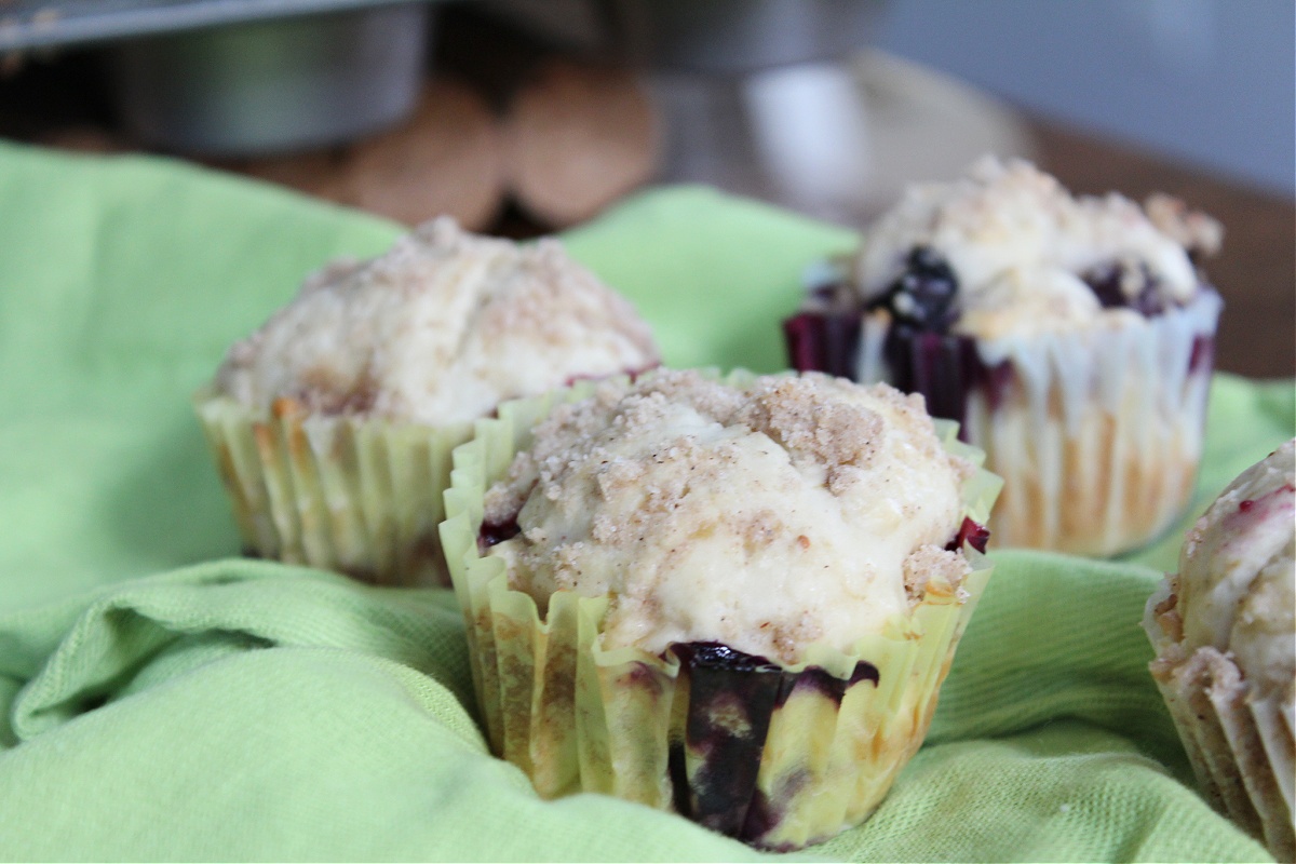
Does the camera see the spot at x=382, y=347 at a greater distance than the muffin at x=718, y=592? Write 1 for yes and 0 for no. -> 1
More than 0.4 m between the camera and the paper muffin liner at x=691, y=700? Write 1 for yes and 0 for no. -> 0
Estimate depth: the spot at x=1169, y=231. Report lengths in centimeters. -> ~36.5 cm.
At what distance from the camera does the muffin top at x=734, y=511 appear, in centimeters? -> ~25.9 cm.
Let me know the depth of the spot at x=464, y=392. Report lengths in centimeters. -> ~31.9 cm.
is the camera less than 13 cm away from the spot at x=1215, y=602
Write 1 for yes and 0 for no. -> 0
